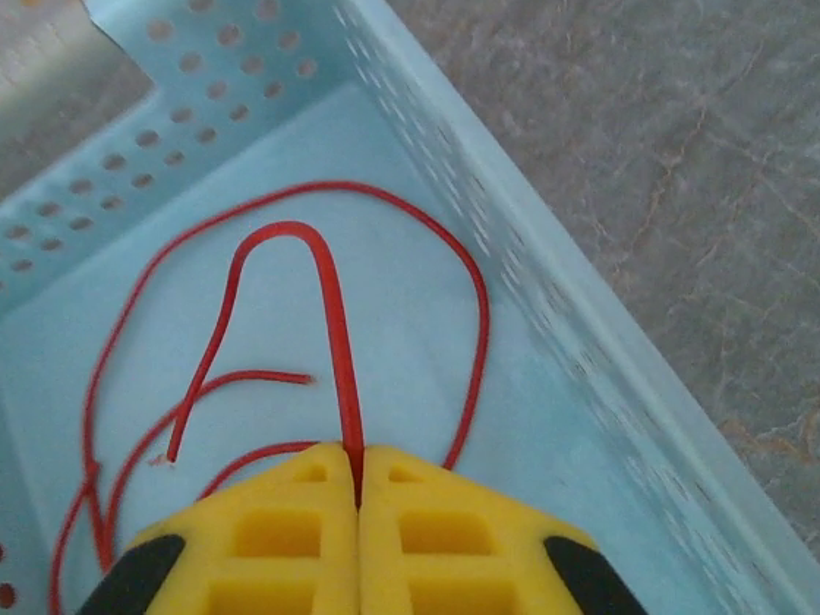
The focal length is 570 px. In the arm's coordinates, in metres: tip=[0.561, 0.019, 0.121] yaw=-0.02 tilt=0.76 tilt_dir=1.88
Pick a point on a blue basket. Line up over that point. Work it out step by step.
Blue basket: pixel (309, 87)
Where the gripper would land: (451, 443)
Offset right in the image ≈ -0.046 m
Offset up in the image ≈ 0.125 m
Image right, in the arm's axes = (cos(yaw), sin(yaw)) = (cos(-0.02), sin(-0.02)) = (1.000, -0.020)
Image up, in the arm's axes = (-sin(yaw), cos(yaw)) = (0.020, 1.000)
Move = offset right × image right + offset up × image up = -0.046 × (1.000, -0.020) + 0.125 × (0.020, 1.000) = (-0.043, 0.126) m
Goal = tip + move = (0.561, 0.019) + (-0.043, 0.126) = (0.518, 0.145) m
Distance to move = √((-0.043)² + 0.126²) = 0.133 m
Lined up before moving (within 0.02 m)? 0.133 ≥ 0.02, so no
